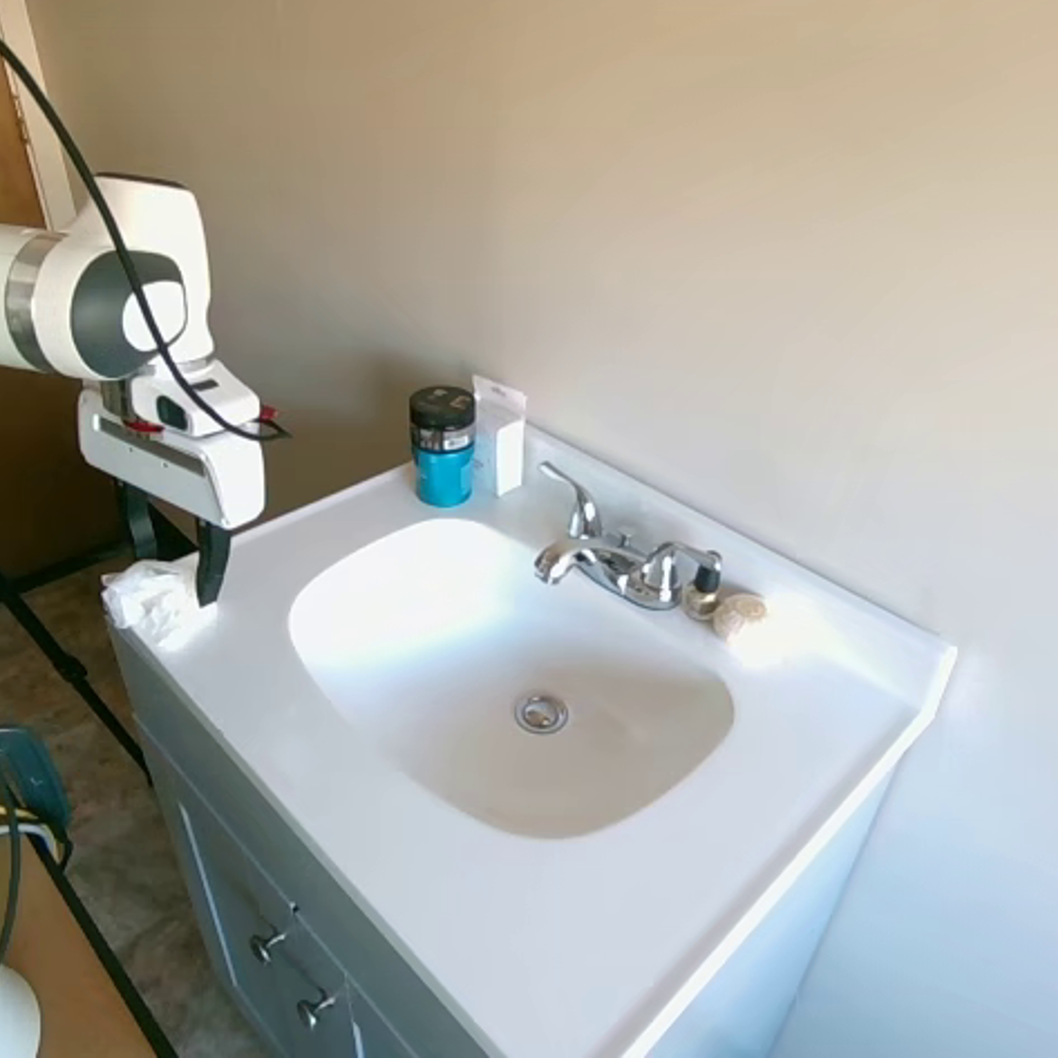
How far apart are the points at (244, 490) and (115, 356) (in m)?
0.15
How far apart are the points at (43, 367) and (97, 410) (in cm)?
16.2
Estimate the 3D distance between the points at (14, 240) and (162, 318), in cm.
9.8
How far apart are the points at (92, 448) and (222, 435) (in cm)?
17.0
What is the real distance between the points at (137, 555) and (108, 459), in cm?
9.4
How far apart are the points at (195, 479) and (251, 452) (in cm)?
5.1
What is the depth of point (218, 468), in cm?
66.6
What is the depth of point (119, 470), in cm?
75.3
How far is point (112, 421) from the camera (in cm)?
73.8
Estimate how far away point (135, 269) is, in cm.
57.1
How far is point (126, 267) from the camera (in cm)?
56.6
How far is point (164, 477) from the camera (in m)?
0.72
